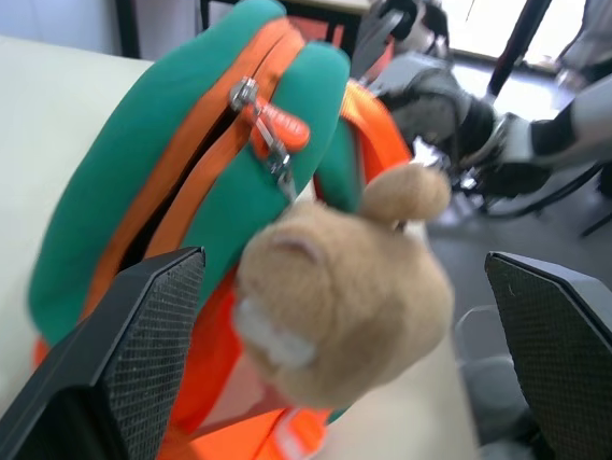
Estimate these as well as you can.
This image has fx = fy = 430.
| further back: point (x=125, y=333) or point (x=436, y=178) | Point (x=436, y=178). |
| point (x=136, y=433)/point (x=129, y=18) farther from lens | Point (x=129, y=18). |
| nearer the camera, point (x=259, y=134) or point (x=280, y=421) | Point (x=259, y=134). |
| point (x=474, y=440) range from camera | 31.5 cm. |
